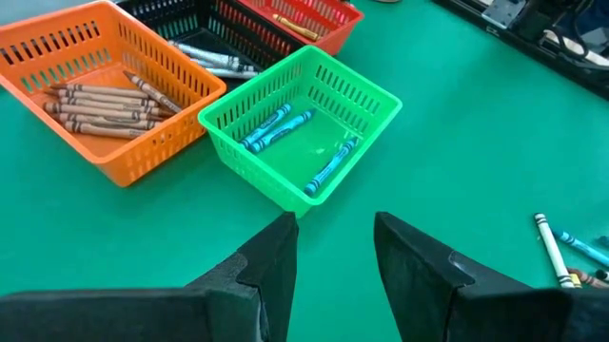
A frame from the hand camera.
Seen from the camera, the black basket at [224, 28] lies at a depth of thirty-six centimetres.
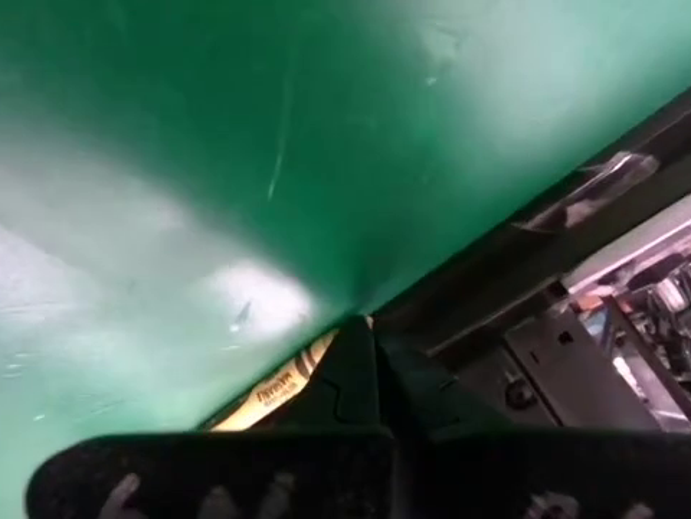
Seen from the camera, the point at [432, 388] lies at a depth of seven centimetres.
